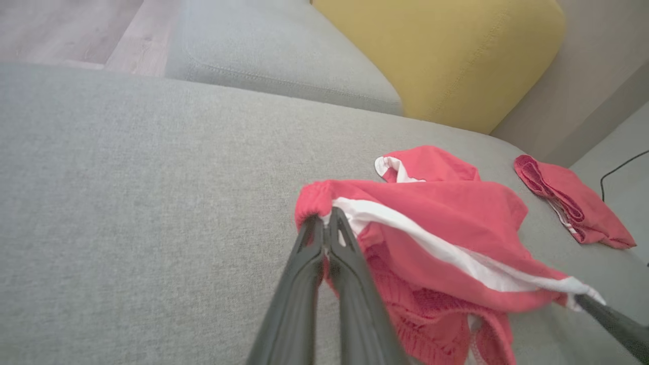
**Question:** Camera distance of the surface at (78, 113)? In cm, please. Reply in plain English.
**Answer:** The distance from the camera to the surface at (78, 113) is 21.3 cm.

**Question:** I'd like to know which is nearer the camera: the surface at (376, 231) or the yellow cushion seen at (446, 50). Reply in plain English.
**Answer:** From the camera's viewpoint, the closer of the surface at (376, 231) and the yellow cushion seen at (446, 50) is the surface at (376, 231).

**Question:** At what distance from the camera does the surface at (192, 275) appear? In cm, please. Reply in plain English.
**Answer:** The image puts the surface at (192, 275) at a depth of 15.2 cm.

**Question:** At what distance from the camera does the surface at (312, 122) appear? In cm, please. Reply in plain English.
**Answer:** Measured from the camera, the surface at (312, 122) is 32.5 cm away.

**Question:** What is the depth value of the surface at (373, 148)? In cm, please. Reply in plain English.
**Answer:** The surface at (373, 148) lies at roughly 32.6 cm from the camera.

